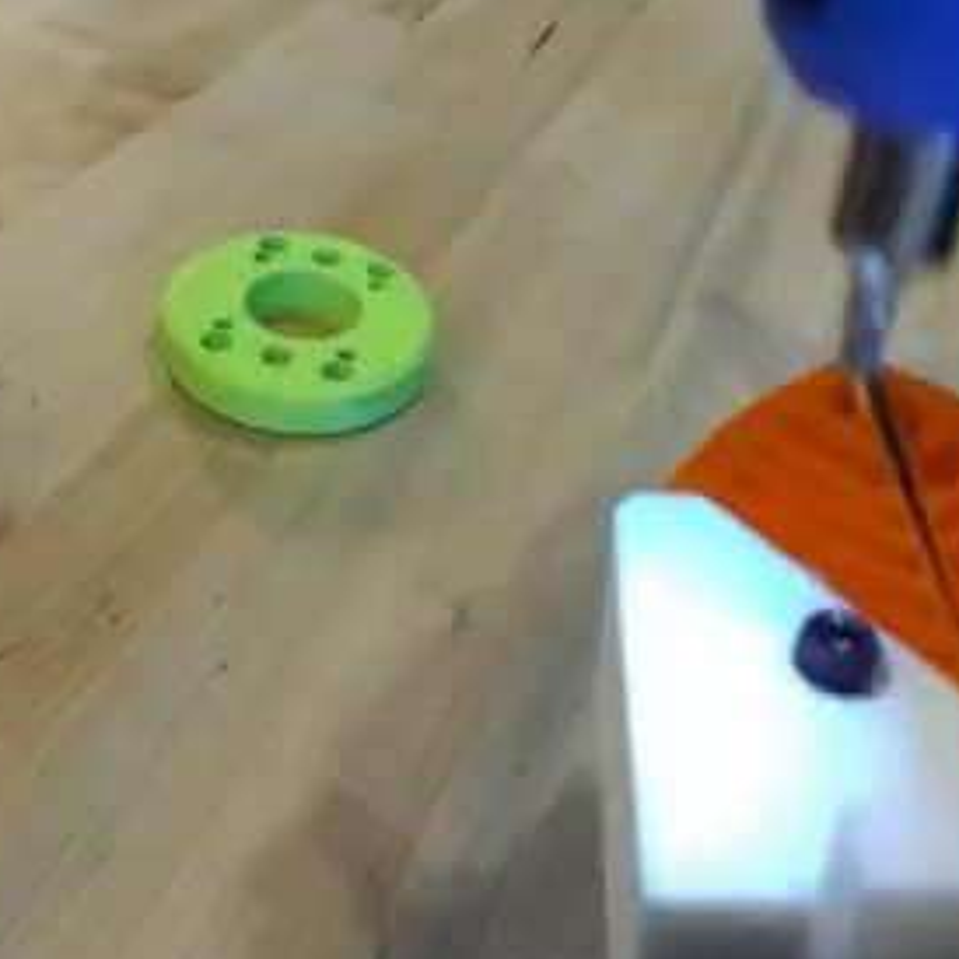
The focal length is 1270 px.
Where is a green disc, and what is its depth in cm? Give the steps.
Position in the image: (295, 313)
Opposite edges: (162, 332), (432, 332)
Size in pixels = 432 − 162 = 270 px
Actual size ≈ 8.5 cm
Depth = focal length × actual size ÷ size in pixels = 1270 × 8.5 ÷ 270 = 40.0 cm
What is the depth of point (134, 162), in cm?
50.1
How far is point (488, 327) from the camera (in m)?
0.465
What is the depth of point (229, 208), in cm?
49.0
